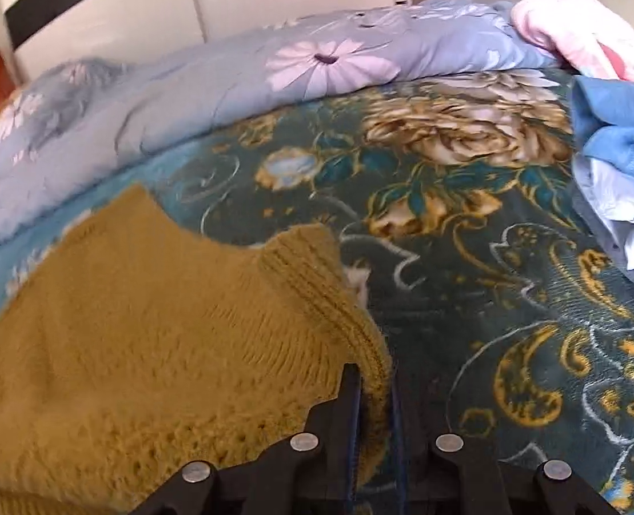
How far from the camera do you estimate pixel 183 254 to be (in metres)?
0.264

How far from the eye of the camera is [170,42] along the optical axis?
1.396 meters

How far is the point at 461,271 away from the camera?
8.24 inches

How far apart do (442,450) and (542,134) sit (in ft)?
1.262

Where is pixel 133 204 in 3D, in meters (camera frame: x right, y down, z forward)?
(-0.209, -0.062, 0.357)

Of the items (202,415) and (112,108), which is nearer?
(202,415)

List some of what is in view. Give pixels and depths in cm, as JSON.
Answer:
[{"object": "sweater", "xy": [136, 336], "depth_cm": 21.3}, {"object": "bed", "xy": [479, 279], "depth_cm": 20.1}]

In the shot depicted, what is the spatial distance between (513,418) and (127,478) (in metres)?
0.204

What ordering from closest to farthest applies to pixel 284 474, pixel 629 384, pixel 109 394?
1. pixel 284 474
2. pixel 629 384
3. pixel 109 394

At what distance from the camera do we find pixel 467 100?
0.407m

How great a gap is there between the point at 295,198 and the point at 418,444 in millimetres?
260

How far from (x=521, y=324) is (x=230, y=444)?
6.64 inches

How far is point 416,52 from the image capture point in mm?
450

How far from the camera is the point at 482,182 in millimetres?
272

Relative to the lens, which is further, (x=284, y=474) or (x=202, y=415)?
(x=202, y=415)

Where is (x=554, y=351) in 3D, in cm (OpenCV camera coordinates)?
(12.8, 5.0, 15.5)

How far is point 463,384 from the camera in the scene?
15.8 cm

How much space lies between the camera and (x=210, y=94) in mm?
484
